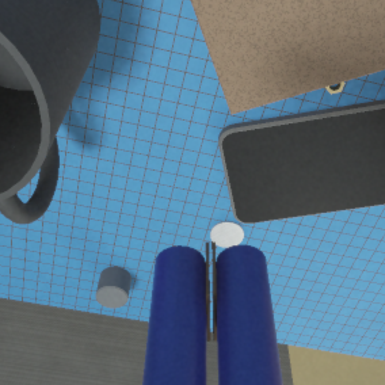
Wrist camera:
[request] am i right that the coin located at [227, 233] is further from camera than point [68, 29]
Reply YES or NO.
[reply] YES.
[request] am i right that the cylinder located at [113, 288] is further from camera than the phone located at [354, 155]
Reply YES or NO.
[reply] YES.
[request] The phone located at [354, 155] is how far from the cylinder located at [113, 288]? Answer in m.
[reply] 0.183 m.
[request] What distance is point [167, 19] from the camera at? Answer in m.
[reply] 0.275 m.
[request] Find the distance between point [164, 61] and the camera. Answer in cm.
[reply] 28.9 cm.
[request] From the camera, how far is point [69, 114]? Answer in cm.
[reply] 31.1 cm.
